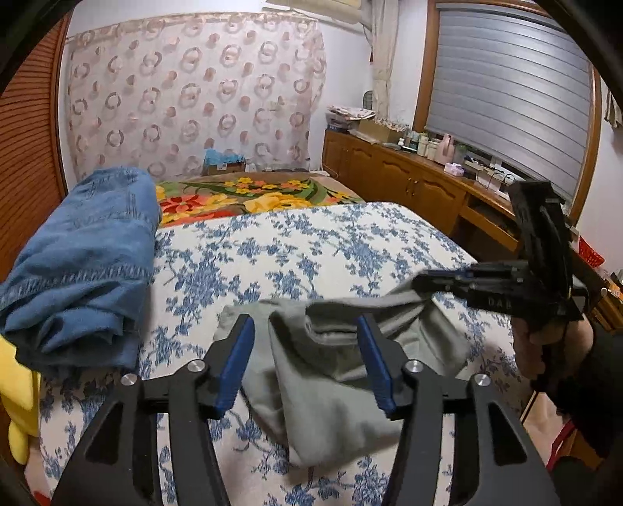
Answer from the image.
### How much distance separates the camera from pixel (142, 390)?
61 mm

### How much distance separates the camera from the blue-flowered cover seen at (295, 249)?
339 mm

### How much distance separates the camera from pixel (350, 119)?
1793 mm

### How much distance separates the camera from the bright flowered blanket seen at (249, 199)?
1109 mm

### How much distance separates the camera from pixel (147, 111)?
1290 mm

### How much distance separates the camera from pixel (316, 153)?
2212 mm

